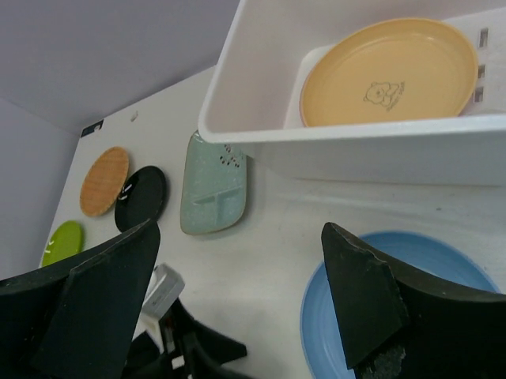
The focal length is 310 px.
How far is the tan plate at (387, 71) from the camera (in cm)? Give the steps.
True span ≈ 19.3 cm
Edge pixels: (308, 76), (477, 64)
Apparent span = sqrt((477 - 308)^2 + (76 - 64)^2) = 169 px
Depth = focal length * true span / apparent span = 310 * 19.3 / 169 = 35.4 cm
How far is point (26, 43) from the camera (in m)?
0.672
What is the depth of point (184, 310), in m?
0.373
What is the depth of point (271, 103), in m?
0.460
